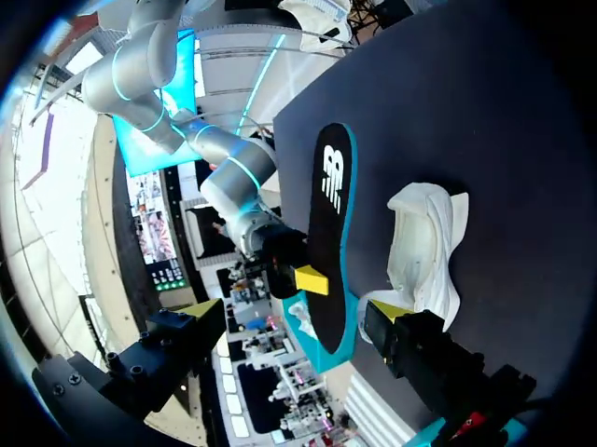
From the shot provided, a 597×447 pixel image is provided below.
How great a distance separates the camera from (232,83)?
318.8 cm

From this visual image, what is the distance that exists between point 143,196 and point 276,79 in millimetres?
5018

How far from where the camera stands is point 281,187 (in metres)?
0.985

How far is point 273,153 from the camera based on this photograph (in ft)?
1.320

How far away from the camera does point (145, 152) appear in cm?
105.4

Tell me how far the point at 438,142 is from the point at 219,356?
22.826 ft

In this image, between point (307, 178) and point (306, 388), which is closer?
point (307, 178)

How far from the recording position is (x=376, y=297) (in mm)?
243

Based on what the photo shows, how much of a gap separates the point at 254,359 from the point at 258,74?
7.014 meters

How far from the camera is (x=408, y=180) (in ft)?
0.980

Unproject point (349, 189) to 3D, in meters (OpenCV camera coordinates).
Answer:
(0.042, -0.031, 0.151)

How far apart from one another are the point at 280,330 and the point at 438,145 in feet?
19.746

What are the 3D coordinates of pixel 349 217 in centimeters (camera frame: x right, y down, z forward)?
(4.3, -0.9, 15.8)

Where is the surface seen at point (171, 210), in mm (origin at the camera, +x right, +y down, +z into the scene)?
(-3899, -539, 5241)

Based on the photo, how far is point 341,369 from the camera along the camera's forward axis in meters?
2.413

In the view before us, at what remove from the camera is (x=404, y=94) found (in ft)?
0.797

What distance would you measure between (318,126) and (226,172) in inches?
12.90

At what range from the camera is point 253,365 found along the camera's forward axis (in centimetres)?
443.3

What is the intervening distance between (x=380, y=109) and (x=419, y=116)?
9.5cm

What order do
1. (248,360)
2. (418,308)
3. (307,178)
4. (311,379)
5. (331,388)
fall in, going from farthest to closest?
(248,360) → (311,379) → (331,388) → (307,178) → (418,308)

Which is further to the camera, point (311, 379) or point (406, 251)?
point (311, 379)

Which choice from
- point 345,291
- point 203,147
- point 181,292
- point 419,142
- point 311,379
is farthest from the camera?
point 181,292

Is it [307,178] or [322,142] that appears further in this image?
[307,178]
